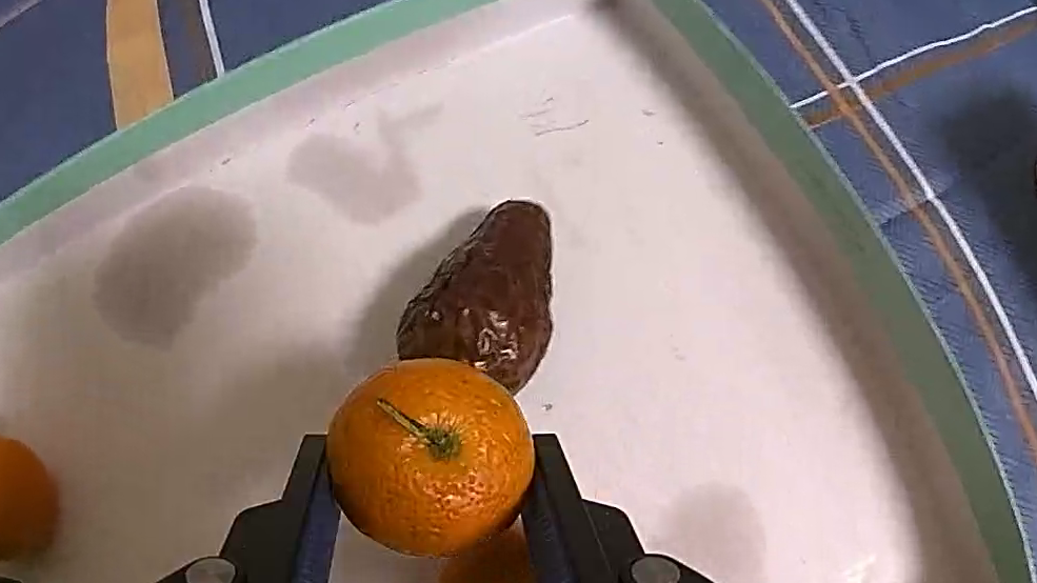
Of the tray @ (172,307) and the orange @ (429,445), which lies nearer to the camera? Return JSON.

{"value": "orange"}

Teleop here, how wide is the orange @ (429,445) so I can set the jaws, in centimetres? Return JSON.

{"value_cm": 3.4}

